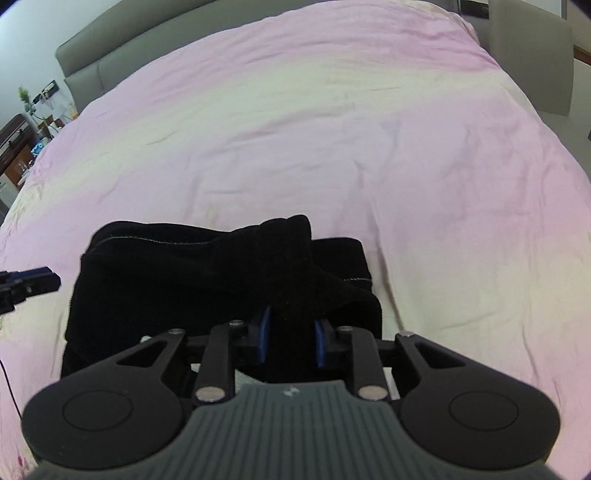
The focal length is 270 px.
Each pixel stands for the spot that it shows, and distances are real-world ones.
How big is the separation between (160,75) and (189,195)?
53.2 cm

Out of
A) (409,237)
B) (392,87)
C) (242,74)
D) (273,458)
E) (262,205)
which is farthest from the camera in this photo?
(242,74)

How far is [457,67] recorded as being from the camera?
454mm

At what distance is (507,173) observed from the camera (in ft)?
0.877

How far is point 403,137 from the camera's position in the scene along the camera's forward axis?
334 millimetres

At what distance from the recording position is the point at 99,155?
566 mm

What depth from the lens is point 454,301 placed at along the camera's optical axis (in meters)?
0.220

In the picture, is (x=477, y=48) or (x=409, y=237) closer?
(x=409, y=237)

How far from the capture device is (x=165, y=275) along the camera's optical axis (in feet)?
0.608

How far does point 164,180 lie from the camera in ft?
1.363

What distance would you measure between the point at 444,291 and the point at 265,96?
1.471 feet

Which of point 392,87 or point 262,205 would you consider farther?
point 392,87

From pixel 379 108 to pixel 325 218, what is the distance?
24.1 cm

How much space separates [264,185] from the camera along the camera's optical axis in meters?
0.351

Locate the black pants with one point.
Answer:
(207, 273)

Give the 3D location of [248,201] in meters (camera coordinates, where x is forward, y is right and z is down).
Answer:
(0.343, -0.063, -0.058)

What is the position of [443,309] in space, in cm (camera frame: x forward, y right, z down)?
(21.9, 13.5, 5.8)

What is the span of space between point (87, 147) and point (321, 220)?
0.779 metres
